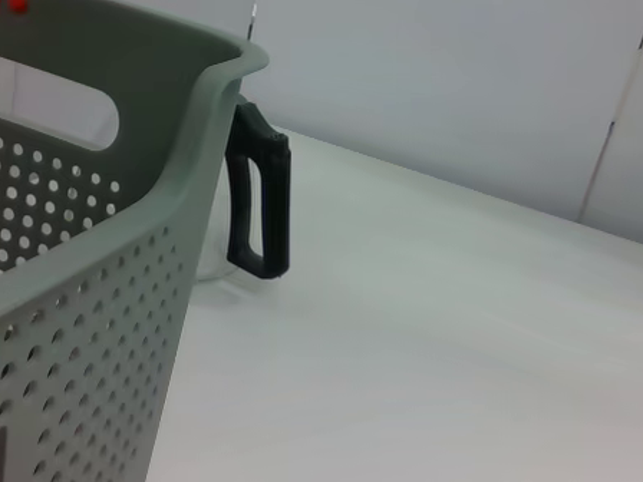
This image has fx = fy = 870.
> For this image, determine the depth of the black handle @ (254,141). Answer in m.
Depth: 0.519 meters.
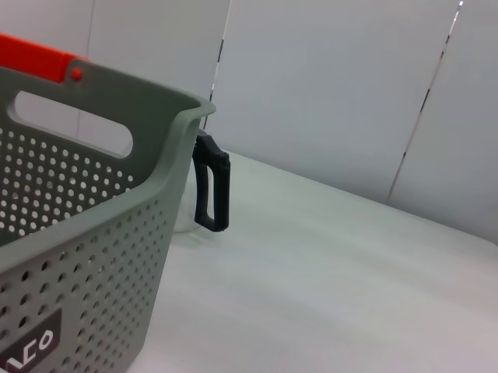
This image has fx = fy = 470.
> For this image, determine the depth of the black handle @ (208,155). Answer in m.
Depth: 0.514 meters.
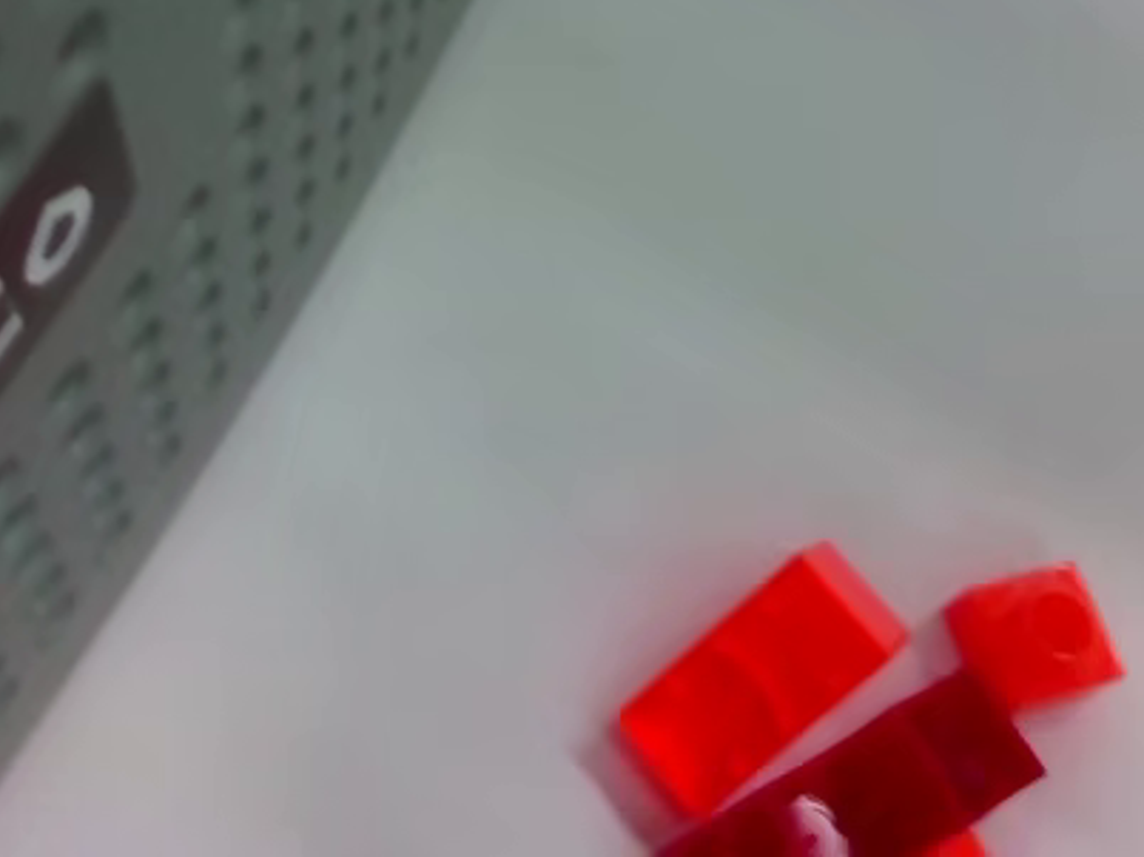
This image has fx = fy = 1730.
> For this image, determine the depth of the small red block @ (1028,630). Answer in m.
Depth: 0.225 meters.
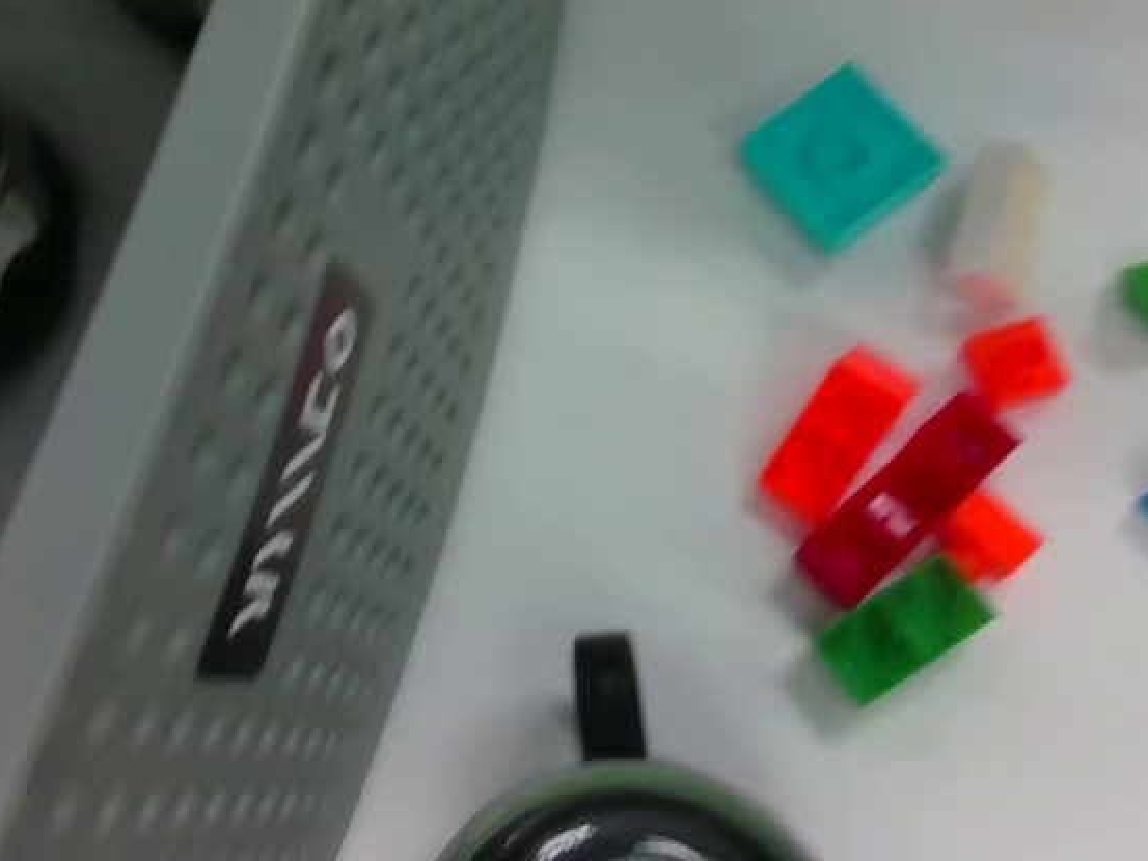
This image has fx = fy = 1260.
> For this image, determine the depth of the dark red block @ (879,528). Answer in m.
Depth: 0.255 meters.
